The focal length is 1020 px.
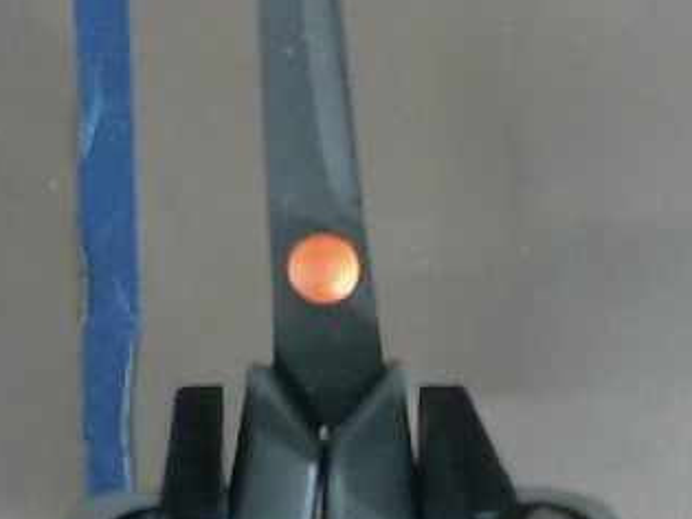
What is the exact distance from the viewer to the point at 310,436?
150 mm

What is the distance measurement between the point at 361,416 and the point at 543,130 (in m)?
0.069

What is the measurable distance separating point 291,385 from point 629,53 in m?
0.089

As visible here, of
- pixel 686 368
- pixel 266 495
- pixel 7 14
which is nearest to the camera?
pixel 266 495

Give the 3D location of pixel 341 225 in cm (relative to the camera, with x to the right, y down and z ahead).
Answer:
(-0.1, -0.5, 15.0)

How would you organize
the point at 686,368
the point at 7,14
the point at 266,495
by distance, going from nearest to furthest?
the point at 266,495 → the point at 7,14 → the point at 686,368

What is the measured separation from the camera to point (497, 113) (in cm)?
18.8

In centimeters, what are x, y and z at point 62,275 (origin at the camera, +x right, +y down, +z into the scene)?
(-5.3, 0.3, 18.7)

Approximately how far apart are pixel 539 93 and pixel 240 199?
5.8cm

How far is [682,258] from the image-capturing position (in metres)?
0.197

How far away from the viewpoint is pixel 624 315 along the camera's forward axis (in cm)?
19.8

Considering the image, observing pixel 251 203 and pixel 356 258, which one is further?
pixel 251 203

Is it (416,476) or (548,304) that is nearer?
(416,476)

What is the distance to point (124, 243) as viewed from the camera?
18.7 cm

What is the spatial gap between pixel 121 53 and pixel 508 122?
0.072 m

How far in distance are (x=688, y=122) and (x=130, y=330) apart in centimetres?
11.0

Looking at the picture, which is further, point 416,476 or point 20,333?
point 20,333

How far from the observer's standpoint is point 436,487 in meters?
0.149

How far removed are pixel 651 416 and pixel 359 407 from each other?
0.246ft

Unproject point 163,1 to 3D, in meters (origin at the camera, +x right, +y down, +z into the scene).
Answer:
(-0.033, -0.047, 0.179)

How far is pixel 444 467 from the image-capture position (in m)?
0.143

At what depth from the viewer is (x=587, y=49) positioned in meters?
0.187

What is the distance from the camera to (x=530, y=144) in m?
0.190
